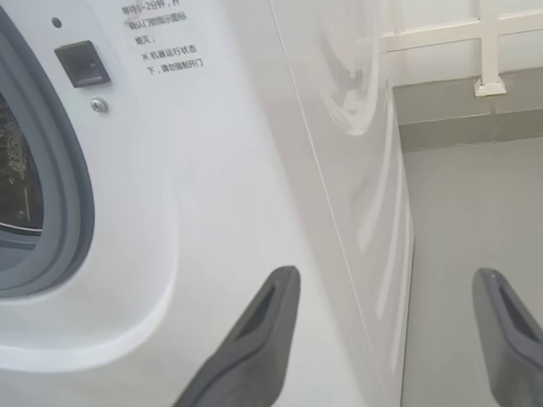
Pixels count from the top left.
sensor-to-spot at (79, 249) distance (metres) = 0.353
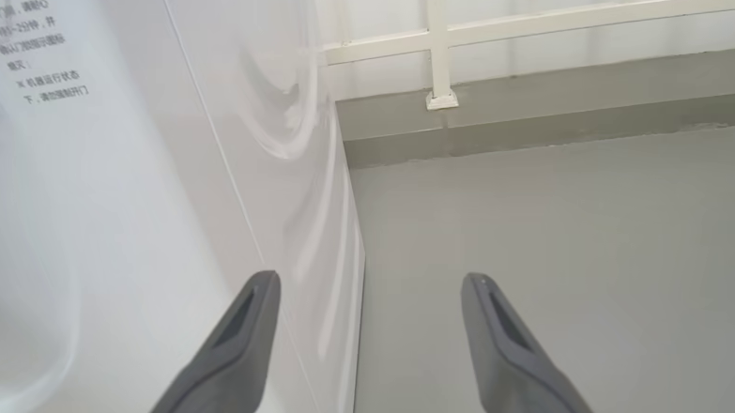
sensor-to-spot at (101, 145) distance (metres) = 0.192
